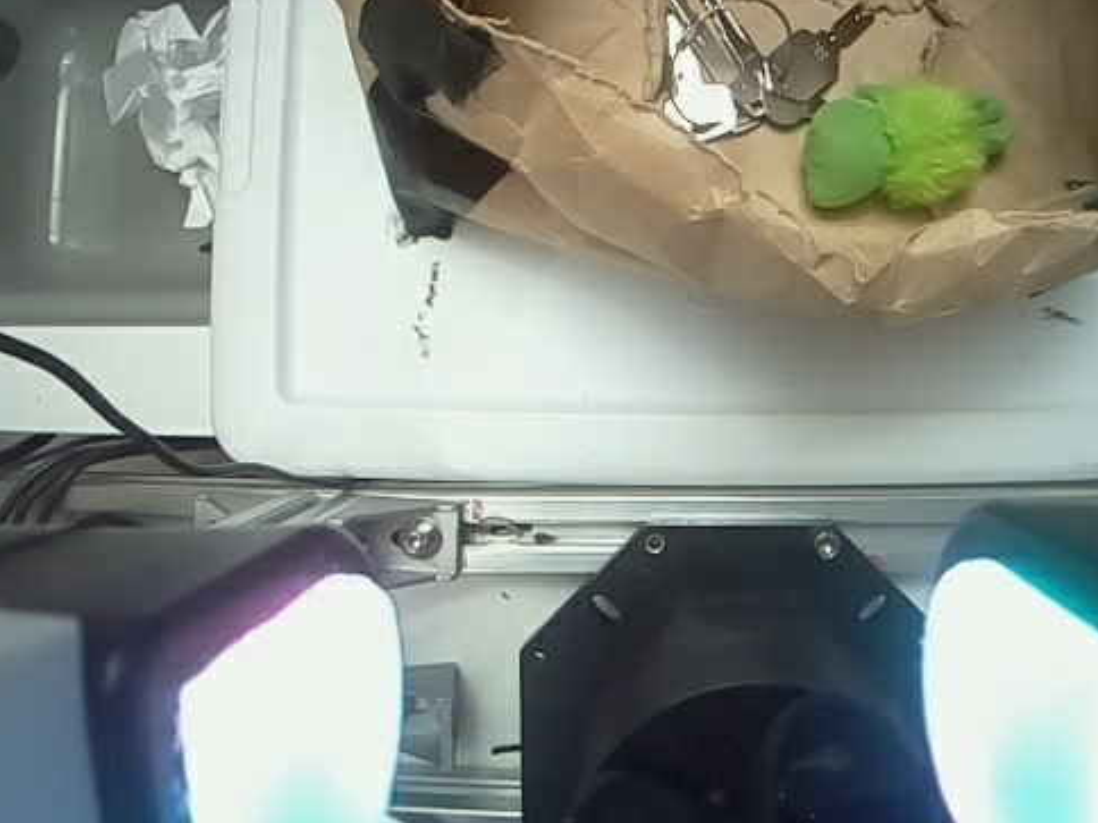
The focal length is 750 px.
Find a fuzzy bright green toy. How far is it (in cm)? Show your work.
Pixel: (913, 141)
Edges: (805, 154), (1011, 135)
Span in the image = √((1011 − 805)² + (154 − 135)²) = 207 px
Actual span ≈ 7.3 cm
Depth = focal length × actual span / span in the image = 750 × 7.3 / 207 = 26.4 cm
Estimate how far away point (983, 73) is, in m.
0.279
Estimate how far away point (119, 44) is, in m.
0.314
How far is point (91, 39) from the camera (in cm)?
31.5
